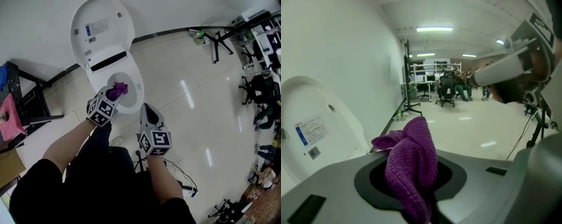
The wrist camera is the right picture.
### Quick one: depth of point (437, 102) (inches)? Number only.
113.0

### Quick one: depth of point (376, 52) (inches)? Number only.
37.8

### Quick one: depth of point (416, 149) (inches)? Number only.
2.9

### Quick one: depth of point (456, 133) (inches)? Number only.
53.7

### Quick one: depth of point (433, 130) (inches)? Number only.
56.8

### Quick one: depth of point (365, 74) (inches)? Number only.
29.8

